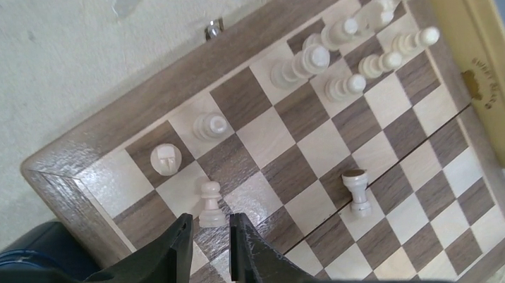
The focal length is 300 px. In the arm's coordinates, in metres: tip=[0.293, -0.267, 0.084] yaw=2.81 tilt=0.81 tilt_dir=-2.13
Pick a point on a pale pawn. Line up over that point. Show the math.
Pale pawn: pixel (344, 88)
Spot straight below the gripper: (203, 206)
Error right in the picture ≈ 0.084 m
Error up in the picture ≈ 0.075 m
Picture right, in the arm's axes = (cos(yaw), sin(yaw)) = (cos(2.81), sin(2.81)) = (-0.946, 0.326)
Picture up, in the arm's axes = (-sin(yaw), cos(yaw)) = (-0.326, -0.946)
Move = error right · picture right + error up · picture up = 0.084 · (-0.946, 0.326) + 0.075 · (-0.326, -0.946) = (-0.104, -0.044) m
New position = tip + move = (0.293, -0.267) + (-0.104, -0.044) = (0.189, -0.311) m
Length of the move = √((-0.104)² + (-0.044)²) = 0.113 m
Already lined up (within 0.02 m)? 0.113 ≥ 0.02, so no
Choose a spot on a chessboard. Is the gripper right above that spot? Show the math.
Chessboard: pixel (441, 229)
Spot straight below the gripper: (203, 206)
Error right in the picture ≈ 0.193 m
Error up in the picture ≈ -0.027 m
Picture right, in the arm's axes = (cos(yaw), sin(yaw)) = (cos(2.81), sin(2.81)) = (-0.946, 0.326)
Picture up, in the arm's axes = (-sin(yaw), cos(yaw)) = (-0.326, -0.946)
Move = error right · picture right + error up · picture up = 0.193 · (-0.946, 0.326) + (-0.027) · (-0.326, -0.946) = (-0.174, 0.088) m
New position = tip + move = (0.293, -0.267) + (-0.174, 0.088) = (0.119, -0.179) m
Length of the move = √((-0.174)² + 0.088²) = 0.195 m
Lined up (within 0.02 m)? 0.195 ≥ 0.02, so no
